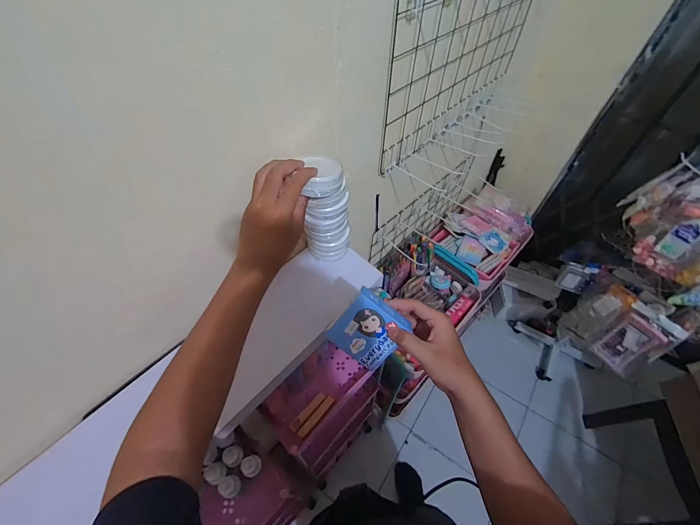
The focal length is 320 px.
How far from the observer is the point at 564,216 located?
142.1 centimetres

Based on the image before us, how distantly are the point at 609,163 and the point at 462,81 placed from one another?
87.7 cm

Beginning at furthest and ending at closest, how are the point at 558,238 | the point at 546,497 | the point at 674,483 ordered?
the point at 558,238
the point at 674,483
the point at 546,497

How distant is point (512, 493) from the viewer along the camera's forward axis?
37.8 centimetres

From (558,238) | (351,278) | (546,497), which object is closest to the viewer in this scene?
(546,497)

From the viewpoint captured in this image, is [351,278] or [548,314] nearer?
[351,278]

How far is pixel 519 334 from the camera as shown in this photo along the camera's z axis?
161.5 cm

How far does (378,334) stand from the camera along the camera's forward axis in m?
0.420

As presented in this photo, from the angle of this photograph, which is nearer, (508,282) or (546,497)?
(546,497)

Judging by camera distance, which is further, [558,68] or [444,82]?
[558,68]

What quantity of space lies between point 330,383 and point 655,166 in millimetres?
1354

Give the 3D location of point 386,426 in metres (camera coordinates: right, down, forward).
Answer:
(0.153, 0.697, 1.354)

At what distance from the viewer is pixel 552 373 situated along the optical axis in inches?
58.95

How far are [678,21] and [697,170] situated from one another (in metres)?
0.464

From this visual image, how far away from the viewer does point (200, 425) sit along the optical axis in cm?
33.7

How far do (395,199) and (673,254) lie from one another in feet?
2.256

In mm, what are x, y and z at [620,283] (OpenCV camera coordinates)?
(862, 66, 1017)

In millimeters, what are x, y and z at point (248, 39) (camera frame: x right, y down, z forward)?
(-113, -248, 354)

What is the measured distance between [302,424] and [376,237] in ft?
1.588

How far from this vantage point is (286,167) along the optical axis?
16.27 inches

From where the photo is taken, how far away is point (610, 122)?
1.119 metres

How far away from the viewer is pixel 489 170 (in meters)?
1.350

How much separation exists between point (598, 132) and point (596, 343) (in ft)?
2.429
